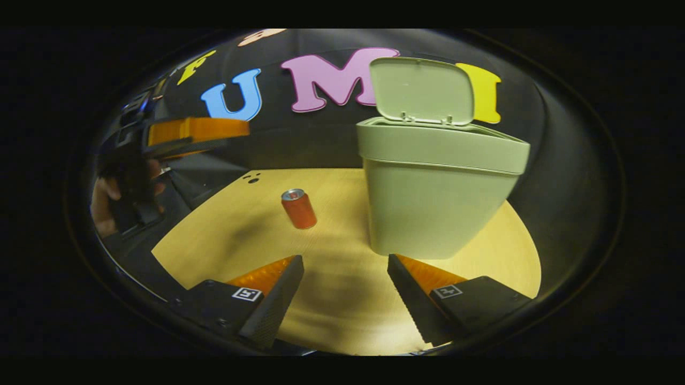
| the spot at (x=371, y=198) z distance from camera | 21.4 cm. |
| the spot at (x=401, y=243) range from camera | 26.0 cm. |
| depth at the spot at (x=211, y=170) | 58.7 cm. |
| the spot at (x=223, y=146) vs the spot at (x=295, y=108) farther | The spot at (x=223, y=146). |
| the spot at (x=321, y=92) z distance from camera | 37.8 cm. |
